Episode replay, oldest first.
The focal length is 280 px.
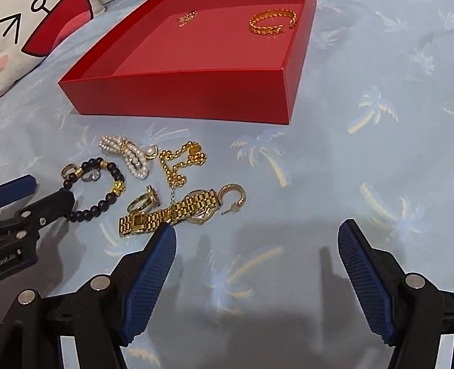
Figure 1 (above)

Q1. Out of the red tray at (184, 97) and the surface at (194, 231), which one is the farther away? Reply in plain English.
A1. Comparing the surface at (194, 231) and the red tray at (184, 97), the more distant object is the red tray at (184, 97).

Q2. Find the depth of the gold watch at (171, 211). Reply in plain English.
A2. The estimated depth of the gold watch at (171, 211) from the camera is 17.4 cm.

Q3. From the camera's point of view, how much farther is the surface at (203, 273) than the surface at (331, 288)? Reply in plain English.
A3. With the surface at (331, 288) set to zero depth, the surface at (203, 273) sits at 2.3 cm.

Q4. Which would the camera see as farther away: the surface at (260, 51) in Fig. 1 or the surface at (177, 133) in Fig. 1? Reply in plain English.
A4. Measured from the camera, the farther of the surface at (260, 51) in Fig. 1 and the surface at (177, 133) in Fig. 1 is the surface at (260, 51) in Fig. 1.

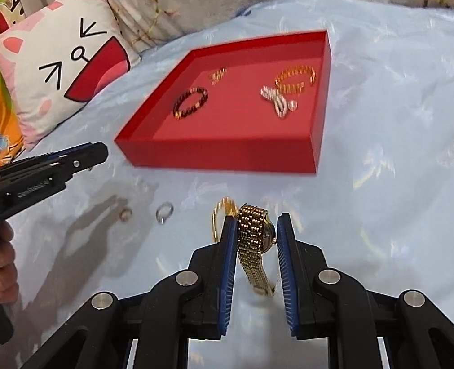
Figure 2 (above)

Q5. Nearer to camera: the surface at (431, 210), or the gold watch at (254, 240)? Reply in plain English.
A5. The surface at (431, 210) and the gold watch at (254, 240) differ in depth, and the closer of them is the gold watch at (254, 240).

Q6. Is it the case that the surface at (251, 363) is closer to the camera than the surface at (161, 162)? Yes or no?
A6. Yes.

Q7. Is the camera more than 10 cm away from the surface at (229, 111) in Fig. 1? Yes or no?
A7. Yes.

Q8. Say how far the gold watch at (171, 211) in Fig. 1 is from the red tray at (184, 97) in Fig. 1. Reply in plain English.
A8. The red tray at (184, 97) in Fig. 1 lies at a distance from the gold watch at (171, 211) in Fig. 1 of about 9.2 cm.

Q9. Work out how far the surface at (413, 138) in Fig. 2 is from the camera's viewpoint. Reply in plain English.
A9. From the lens, the surface at (413, 138) in Fig. 2 is about 23.5 cm away.

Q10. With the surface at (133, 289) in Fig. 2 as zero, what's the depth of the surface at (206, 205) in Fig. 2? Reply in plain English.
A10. Along the optical axis, the surface at (206, 205) in Fig. 2 lies beyond the surface at (133, 289) in Fig. 2 by 3.9 cm.

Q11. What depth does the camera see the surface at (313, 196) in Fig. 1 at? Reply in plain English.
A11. The estimated depth of the surface at (313, 196) in Fig. 1 from the camera is 16.1 cm.

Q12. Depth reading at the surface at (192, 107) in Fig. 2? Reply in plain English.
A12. The depth of the surface at (192, 107) in Fig. 2 is 39.4 cm.

